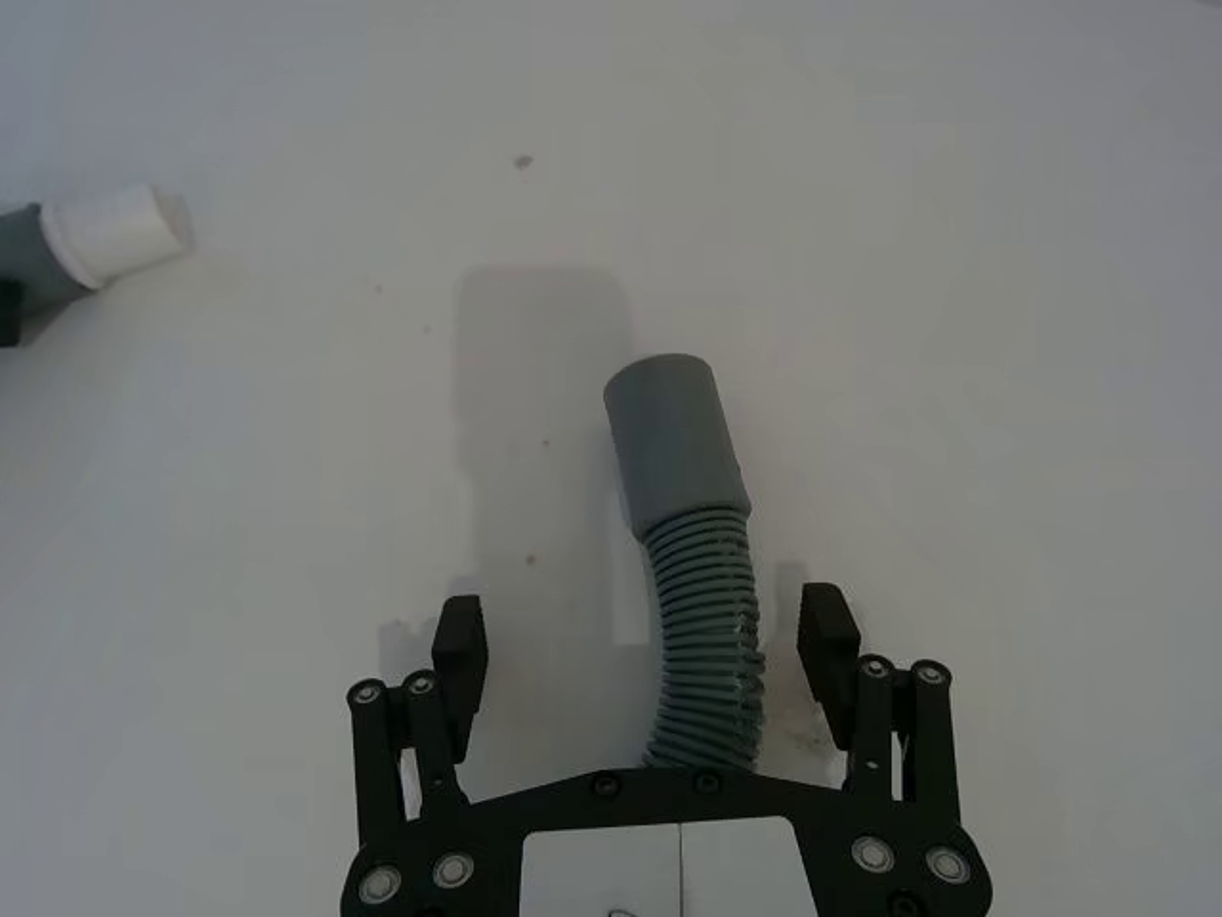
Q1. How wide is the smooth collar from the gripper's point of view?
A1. 2.7 cm.

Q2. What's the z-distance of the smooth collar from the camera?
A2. 16.9 cm.

